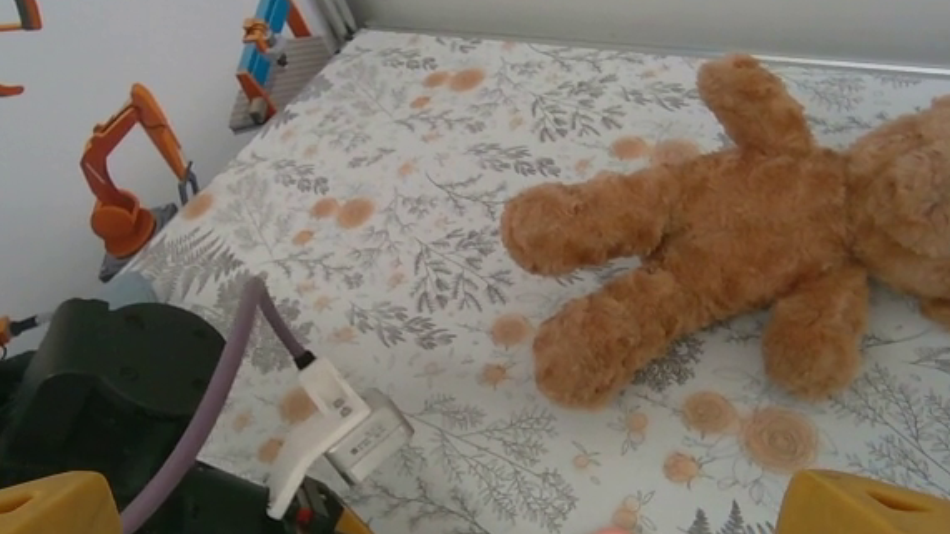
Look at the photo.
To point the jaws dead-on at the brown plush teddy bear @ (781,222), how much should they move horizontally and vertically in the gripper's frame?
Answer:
right 19.4 cm, down 7.2 cm
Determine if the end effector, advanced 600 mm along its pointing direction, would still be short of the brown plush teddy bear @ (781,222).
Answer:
no
